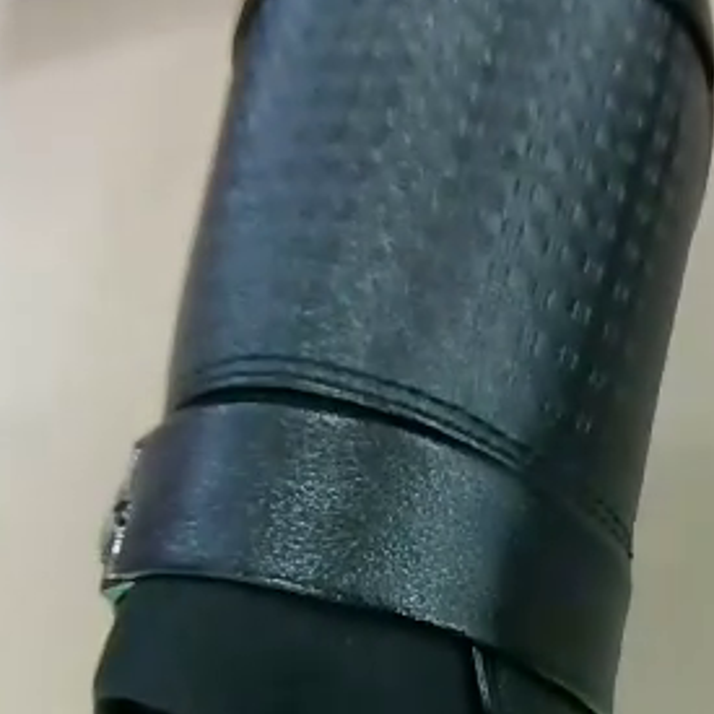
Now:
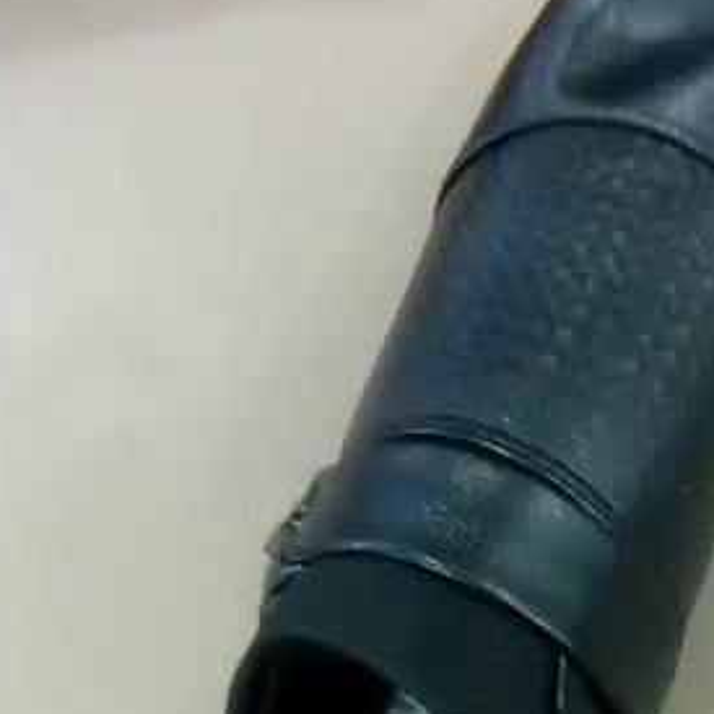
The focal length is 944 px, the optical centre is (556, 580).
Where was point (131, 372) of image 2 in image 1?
[156, 328]
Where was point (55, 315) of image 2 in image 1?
[84, 286]
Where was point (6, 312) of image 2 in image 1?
[36, 289]
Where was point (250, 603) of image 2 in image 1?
hidden
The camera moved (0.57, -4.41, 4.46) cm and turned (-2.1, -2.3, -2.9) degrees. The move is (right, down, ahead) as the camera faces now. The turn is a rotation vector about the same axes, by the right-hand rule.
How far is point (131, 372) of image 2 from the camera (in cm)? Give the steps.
Same point in image 1: (156, 328)
Lens distortion: too large to triangulate
Depth by eye ≈ 26.6 cm
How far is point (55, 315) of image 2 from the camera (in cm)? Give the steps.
Same point in image 1: (84, 286)
Lens distortion: too large to triangulate
Depth by eye ≈ 27.6 cm
